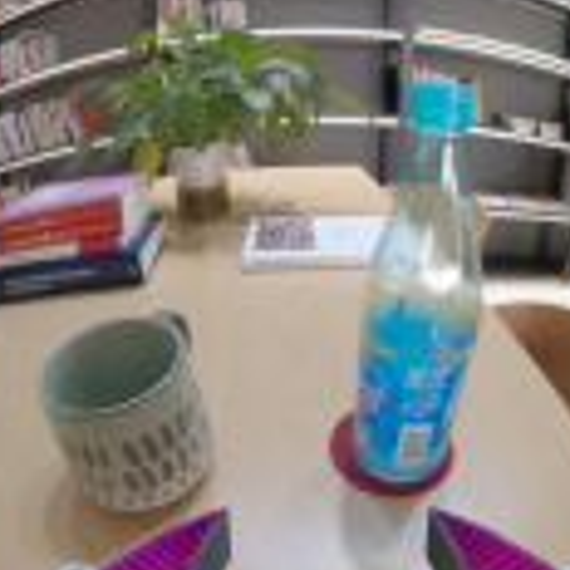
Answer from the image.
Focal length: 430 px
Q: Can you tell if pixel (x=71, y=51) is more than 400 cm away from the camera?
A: no
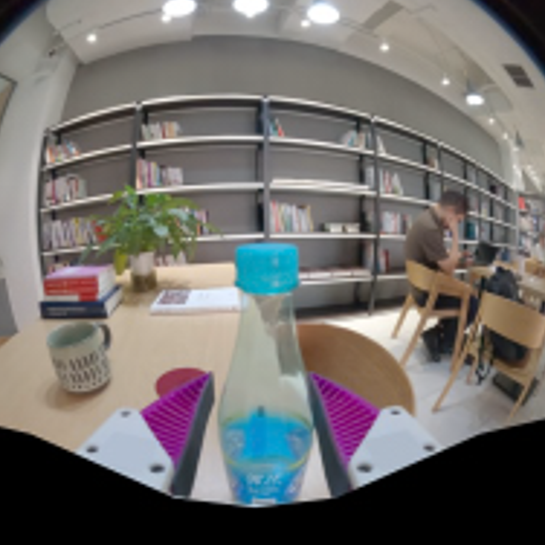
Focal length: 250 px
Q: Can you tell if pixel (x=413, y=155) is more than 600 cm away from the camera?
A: no
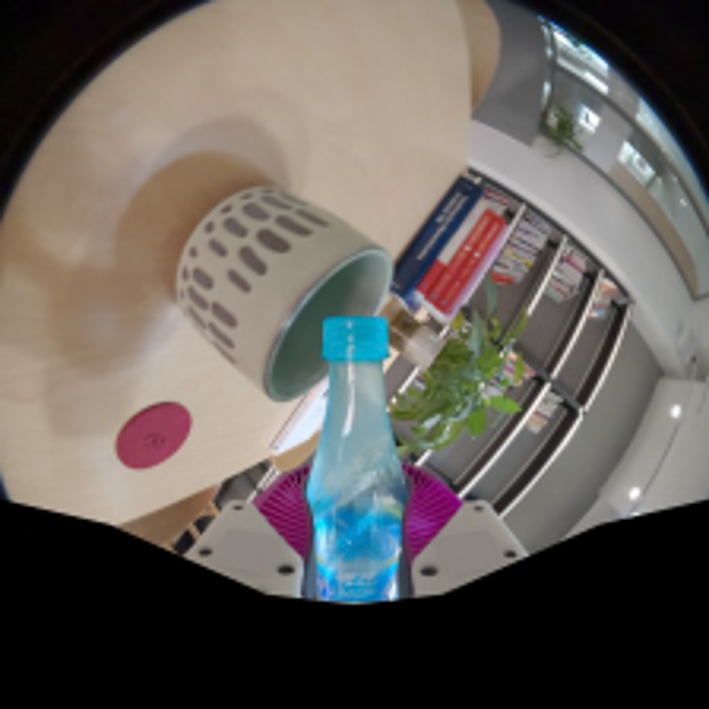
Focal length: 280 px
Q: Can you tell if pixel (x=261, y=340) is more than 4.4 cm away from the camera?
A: yes
